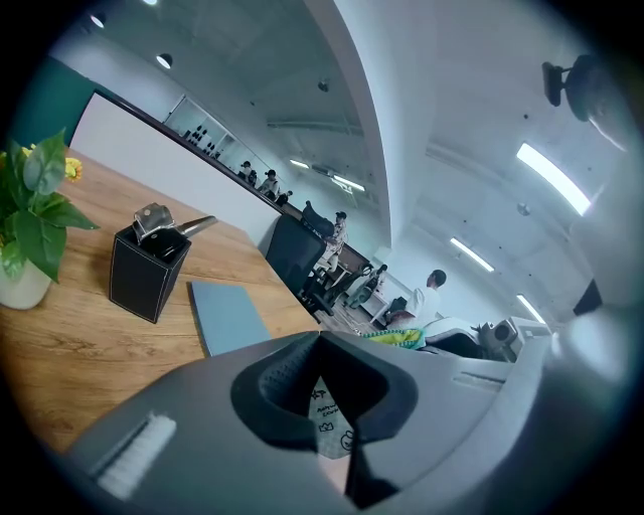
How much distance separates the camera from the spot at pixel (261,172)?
In camera coordinates, the spot at pixel (261,172) has a depth of 5.3 metres.
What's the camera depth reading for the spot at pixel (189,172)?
Looking through the camera, the spot at pixel (189,172) is about 0.5 metres away.
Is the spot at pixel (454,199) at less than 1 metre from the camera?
no
